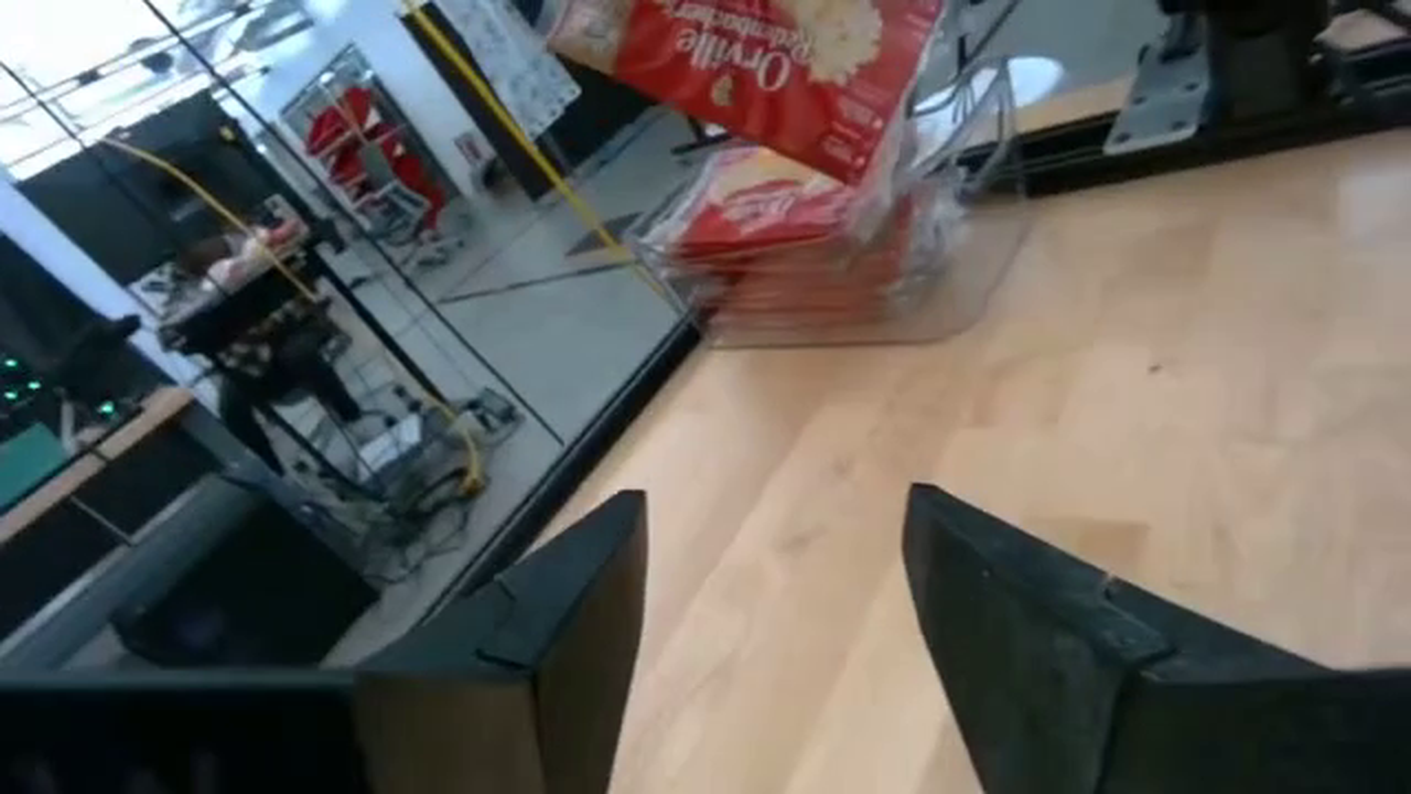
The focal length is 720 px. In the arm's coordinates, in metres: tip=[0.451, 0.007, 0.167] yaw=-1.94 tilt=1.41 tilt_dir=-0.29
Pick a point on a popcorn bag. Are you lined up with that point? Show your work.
Popcorn bag: at (790, 69)
Going straight down, the gripper lands: below the picture
Gap right in the picture ~ 0.040 m
Gap up in the picture ~ 0.278 m
Picture right, in the arm's axes = (cos(yaw), sin(yaw)) = (cos(-1.94), sin(-1.94)) = (-0.361, -0.933)
Picture up, in the arm's axes = (-sin(yaw), cos(yaw)) = (0.933, -0.361)
Move = gap right * picture right + gap up * picture up = 0.040 * (-0.361, -0.933) + 0.278 * (0.933, -0.361) = (0.245, -0.138) m
New position = tip + move = (0.451, 0.007) + (0.245, -0.138) = (0.696, -0.131) m
Length of the move = sqrt(0.245**2 + (-0.138)**2) = 0.281 m
Lined up (within 0.02 m)? 0.281 >= 0.02, so no
